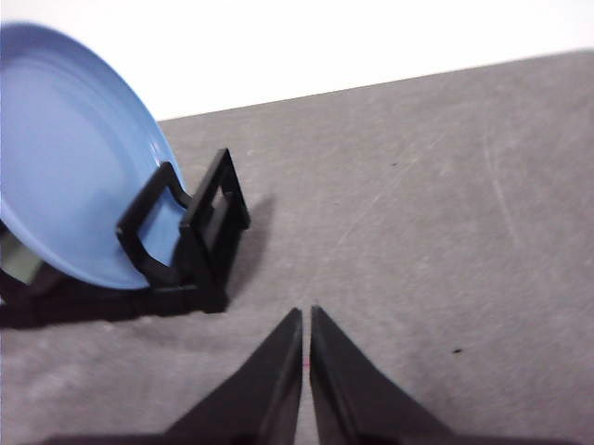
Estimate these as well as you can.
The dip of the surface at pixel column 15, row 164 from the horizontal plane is 77 deg.
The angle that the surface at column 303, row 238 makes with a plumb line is 90 deg.
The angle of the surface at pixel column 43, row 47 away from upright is 28 deg.
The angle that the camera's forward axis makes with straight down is 57 deg.
